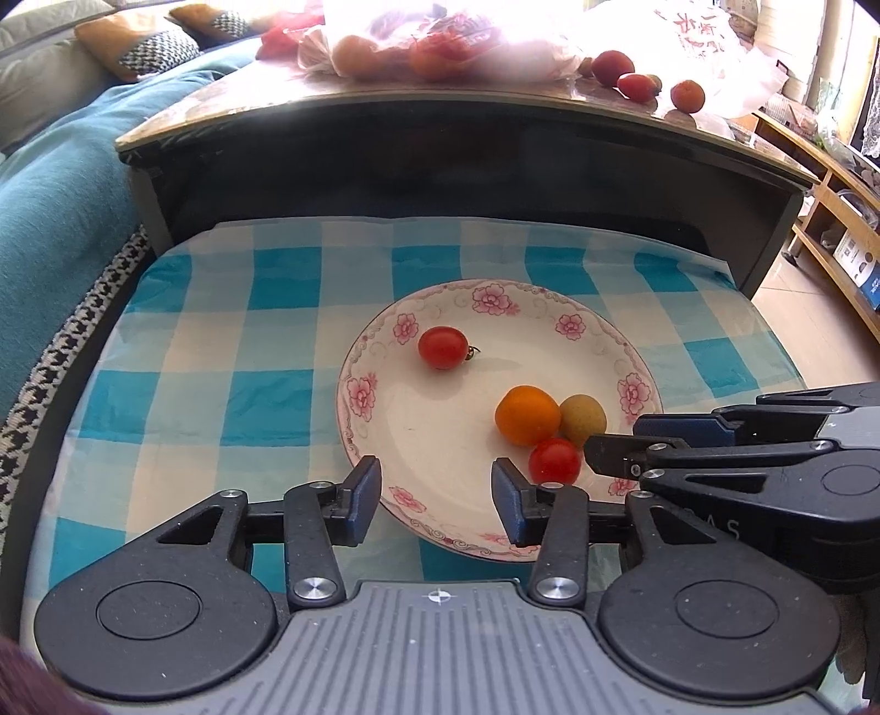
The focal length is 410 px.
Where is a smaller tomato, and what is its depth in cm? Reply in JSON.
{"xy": [444, 348], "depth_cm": 23.8}
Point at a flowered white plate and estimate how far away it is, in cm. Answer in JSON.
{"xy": [426, 423], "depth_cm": 22.9}
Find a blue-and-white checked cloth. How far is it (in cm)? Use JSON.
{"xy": [212, 388], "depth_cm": 23.6}
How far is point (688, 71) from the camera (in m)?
0.37
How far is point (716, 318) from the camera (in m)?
0.30
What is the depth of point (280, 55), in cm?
43.9
